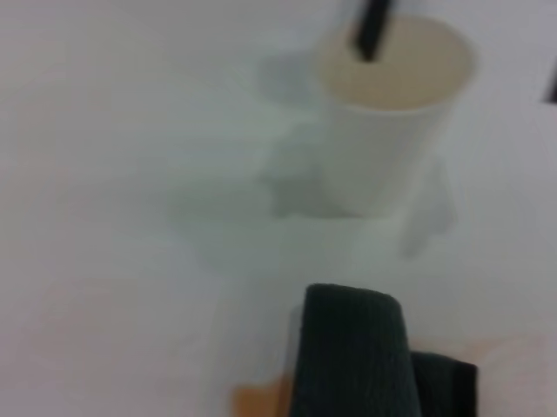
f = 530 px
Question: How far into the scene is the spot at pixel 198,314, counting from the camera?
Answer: 0.246m.

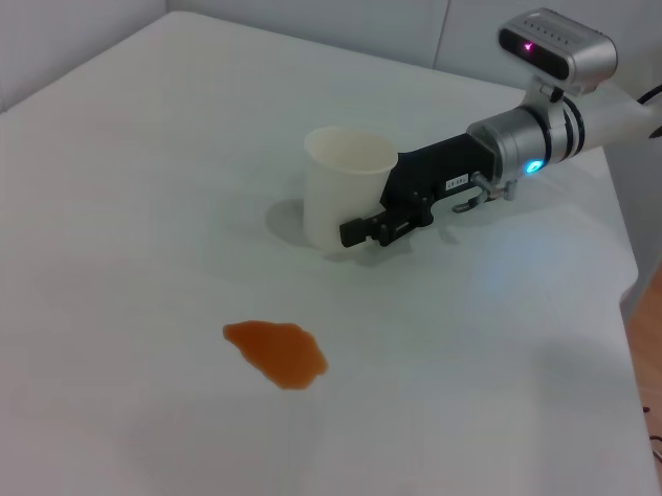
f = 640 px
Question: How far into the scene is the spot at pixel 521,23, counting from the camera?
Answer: 0.482m.

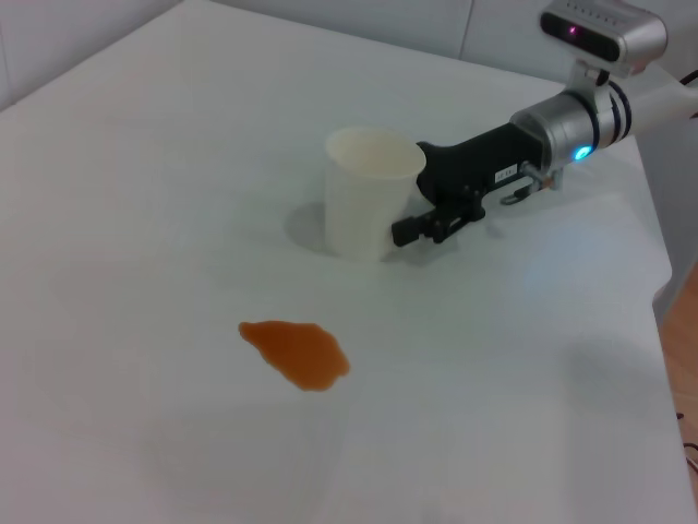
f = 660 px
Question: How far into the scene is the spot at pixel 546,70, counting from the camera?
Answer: 0.858m.

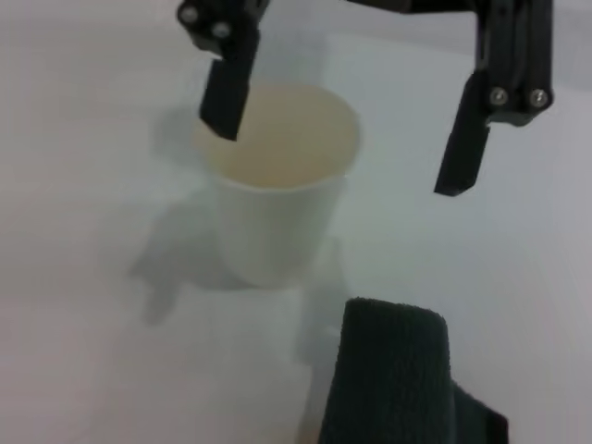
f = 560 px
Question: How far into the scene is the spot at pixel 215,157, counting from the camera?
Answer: 0.227m.

